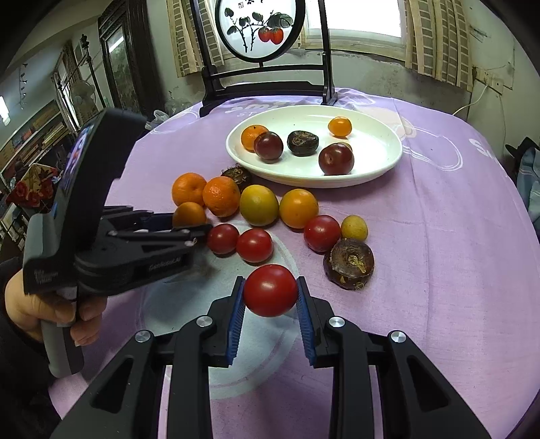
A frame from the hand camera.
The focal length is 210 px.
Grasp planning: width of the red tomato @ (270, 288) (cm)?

about 2.9cm

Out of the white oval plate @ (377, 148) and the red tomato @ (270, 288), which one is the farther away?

the white oval plate

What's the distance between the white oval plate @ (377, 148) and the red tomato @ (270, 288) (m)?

about 0.276m

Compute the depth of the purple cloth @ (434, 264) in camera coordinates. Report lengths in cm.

about 15.0cm

